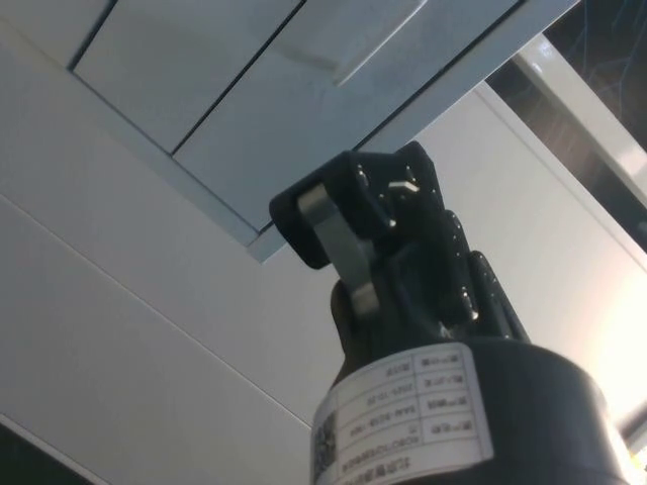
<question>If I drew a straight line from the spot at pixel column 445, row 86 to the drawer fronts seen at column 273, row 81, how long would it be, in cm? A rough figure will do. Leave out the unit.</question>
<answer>10</answer>
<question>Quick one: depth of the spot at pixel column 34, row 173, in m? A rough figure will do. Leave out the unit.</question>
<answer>1.17</answer>
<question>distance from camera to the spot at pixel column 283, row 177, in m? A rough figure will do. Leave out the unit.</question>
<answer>0.39</answer>
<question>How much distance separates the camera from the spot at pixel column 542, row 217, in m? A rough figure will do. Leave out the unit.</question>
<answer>1.30</answer>
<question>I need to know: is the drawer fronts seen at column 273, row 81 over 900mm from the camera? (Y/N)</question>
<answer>N.</answer>
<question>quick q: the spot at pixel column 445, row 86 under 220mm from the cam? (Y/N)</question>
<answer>N.</answer>
